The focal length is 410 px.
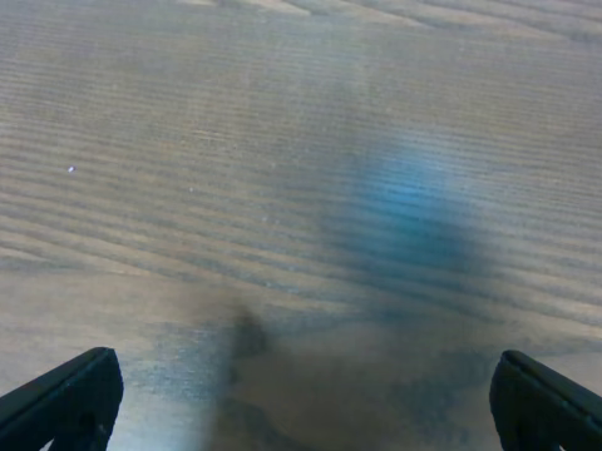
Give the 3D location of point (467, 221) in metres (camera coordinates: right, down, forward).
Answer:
(0.079, -0.002, 0.192)

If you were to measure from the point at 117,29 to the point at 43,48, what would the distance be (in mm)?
44

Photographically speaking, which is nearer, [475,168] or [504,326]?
[504,326]

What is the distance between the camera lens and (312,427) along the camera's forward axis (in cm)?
15.5

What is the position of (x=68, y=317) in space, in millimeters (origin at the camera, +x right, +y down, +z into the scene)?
(-99, 39, 173)

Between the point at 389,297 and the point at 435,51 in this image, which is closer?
the point at 389,297

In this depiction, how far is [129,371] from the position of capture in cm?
16.4

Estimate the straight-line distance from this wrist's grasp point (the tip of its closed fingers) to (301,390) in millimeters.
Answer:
73

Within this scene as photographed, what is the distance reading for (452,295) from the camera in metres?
0.177

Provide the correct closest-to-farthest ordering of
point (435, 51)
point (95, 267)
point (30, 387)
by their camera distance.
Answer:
point (30, 387) < point (95, 267) < point (435, 51)

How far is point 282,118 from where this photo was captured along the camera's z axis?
0.219 metres

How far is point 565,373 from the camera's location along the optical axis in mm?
163

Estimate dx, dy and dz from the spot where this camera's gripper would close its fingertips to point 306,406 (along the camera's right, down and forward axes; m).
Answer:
(0.003, 0.037, 0.063)

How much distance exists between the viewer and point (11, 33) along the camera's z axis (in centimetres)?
24.8

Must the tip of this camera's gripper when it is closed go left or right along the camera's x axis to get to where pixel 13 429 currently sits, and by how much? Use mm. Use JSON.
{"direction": "left", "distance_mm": 44}

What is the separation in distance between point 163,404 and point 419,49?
0.229 metres

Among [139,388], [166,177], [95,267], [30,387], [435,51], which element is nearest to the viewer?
[30,387]

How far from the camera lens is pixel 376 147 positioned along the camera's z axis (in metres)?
0.211

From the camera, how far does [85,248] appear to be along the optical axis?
0.612 ft

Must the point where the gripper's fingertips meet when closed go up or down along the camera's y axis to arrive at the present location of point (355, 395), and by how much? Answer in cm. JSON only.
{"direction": "down", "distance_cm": 3.3}

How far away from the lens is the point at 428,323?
0.172 m

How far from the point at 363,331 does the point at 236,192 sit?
8.8 cm

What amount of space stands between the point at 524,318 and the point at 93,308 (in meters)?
0.185

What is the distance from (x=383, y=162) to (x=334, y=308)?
0.261ft

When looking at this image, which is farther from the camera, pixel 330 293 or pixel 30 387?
pixel 330 293

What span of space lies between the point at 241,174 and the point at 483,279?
12.3cm

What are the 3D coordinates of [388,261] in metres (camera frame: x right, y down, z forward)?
(0.039, 0.016, 0.184)
